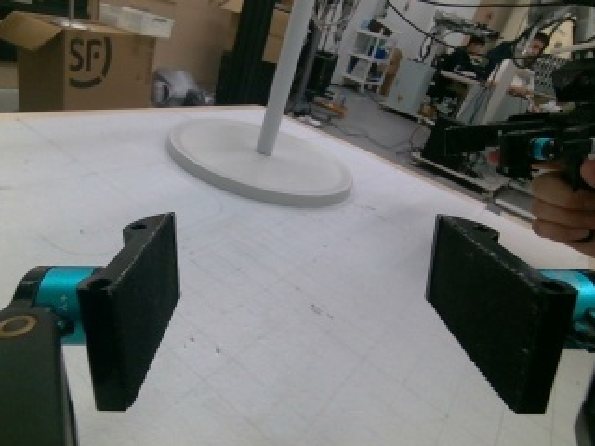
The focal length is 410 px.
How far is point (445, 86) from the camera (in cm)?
409.5
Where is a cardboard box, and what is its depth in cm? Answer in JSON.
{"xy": [84, 67], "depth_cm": 162.1}
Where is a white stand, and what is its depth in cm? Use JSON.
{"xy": [220, 149], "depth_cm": 42.3}
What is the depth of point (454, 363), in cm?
23.9
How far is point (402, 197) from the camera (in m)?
0.48
